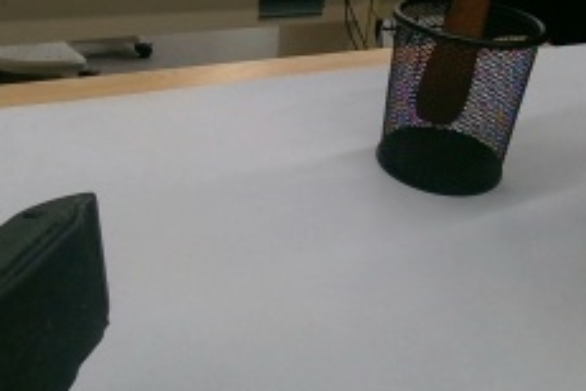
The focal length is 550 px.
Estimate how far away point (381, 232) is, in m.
0.297
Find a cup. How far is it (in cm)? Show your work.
Pixel: (445, 158)
Edge pixels: (389, 89), (519, 106)
Size in pixels = √((519 - 389)² + (106 - 89)²) = 131 px
Actual size ≈ 7.6 cm
Depth = focal length · actual size / size in pixels = 550 · 7.6 / 131 = 31.9 cm
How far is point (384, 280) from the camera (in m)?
0.264
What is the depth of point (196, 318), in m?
0.233
